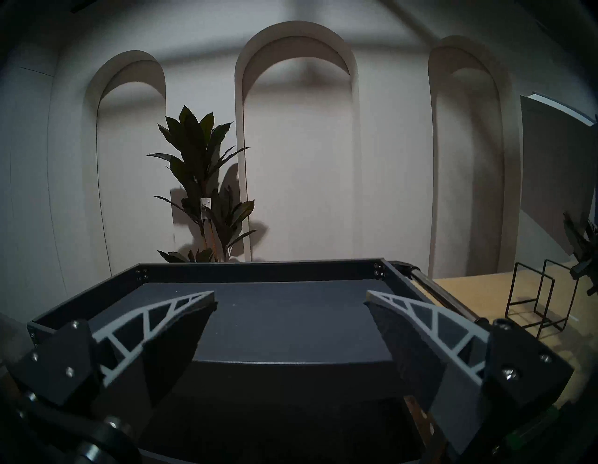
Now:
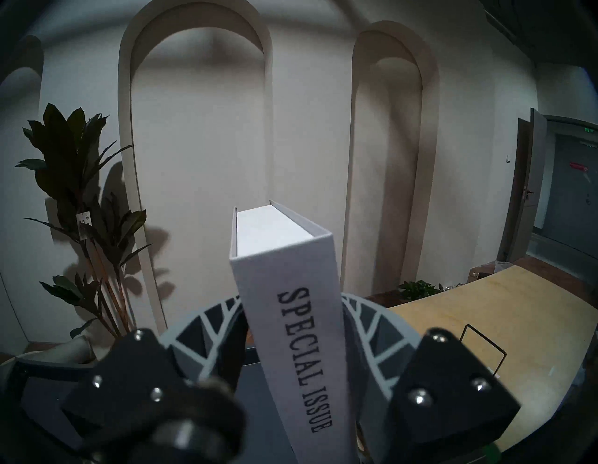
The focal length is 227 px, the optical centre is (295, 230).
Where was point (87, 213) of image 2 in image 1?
[208, 199]
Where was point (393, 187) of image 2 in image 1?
[482, 192]
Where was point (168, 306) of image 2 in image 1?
hidden
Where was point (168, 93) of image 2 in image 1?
[273, 112]
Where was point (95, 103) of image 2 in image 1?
[217, 116]
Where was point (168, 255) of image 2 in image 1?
[265, 246]
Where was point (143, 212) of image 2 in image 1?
[252, 202]
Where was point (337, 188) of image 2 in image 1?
[422, 188]
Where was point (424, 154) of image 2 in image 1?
[509, 157]
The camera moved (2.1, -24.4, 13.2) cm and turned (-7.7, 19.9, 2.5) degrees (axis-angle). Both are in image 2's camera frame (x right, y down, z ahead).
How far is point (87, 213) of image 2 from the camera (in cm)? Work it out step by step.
In image 1: (208, 199)
Lens distortion: too large to triangulate
Estimated depth ≈ 92.9 cm
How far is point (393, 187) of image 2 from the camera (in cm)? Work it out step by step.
In image 1: (482, 192)
Lens distortion: too large to triangulate
Estimated depth ≈ 185.8 cm
